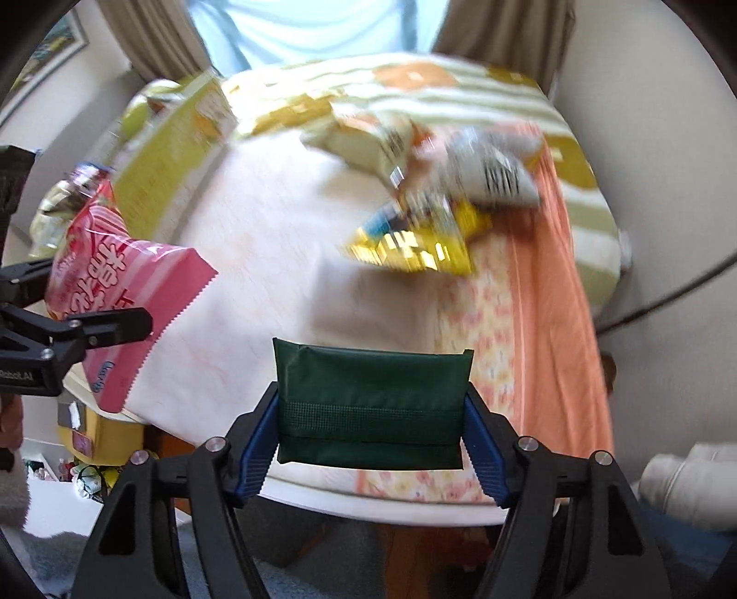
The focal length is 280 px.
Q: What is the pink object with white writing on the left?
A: It is a packet with a crimped edge, held in a black gripper.
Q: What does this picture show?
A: A gripper holds a packet above a cloth-covered table with several shiny packets on it, while another gripper holds a second packet at the left.
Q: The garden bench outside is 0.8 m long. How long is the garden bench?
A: 0.8 m
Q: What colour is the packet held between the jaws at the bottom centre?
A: Dark green
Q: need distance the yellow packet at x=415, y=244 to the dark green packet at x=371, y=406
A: 120 mm.
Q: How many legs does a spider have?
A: Eight legs
